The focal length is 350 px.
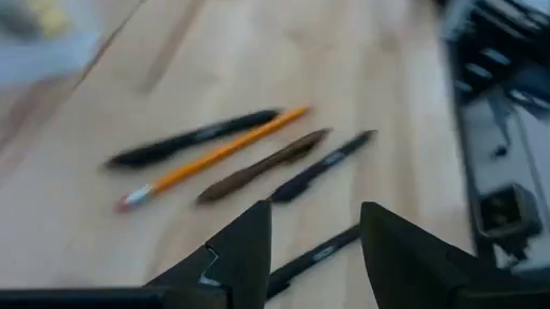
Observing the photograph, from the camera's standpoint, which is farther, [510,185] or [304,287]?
[510,185]

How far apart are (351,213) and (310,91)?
0.127 metres

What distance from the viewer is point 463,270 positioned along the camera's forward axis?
6.2 centimetres

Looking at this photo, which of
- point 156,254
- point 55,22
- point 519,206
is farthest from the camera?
point 519,206

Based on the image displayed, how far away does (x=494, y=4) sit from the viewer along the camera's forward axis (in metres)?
0.629

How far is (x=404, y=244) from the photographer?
7.3 cm

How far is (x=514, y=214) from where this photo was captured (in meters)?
0.298

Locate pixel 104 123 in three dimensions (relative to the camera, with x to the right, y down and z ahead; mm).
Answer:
(-114, -21, 235)

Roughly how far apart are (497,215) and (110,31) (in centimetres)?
37.1

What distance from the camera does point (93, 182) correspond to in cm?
21.3

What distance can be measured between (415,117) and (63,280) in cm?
35.9

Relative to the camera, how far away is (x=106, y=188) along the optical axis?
0.705 ft

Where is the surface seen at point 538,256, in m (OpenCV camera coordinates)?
(0.234, 0.090, 0.295)

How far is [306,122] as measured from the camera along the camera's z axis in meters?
0.314

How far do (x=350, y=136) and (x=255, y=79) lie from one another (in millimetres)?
104

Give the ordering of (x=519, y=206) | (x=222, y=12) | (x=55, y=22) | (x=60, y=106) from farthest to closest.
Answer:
(x=222, y=12) > (x=519, y=206) > (x=55, y=22) > (x=60, y=106)

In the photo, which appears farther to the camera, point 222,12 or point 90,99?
point 222,12

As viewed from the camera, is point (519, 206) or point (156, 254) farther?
point (519, 206)

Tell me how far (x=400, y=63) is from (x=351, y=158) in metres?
0.196

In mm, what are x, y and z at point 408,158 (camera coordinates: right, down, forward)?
(137, 4, 348)

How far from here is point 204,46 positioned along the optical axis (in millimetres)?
308

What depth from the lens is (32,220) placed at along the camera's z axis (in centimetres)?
19.1

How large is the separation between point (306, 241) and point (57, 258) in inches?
6.10
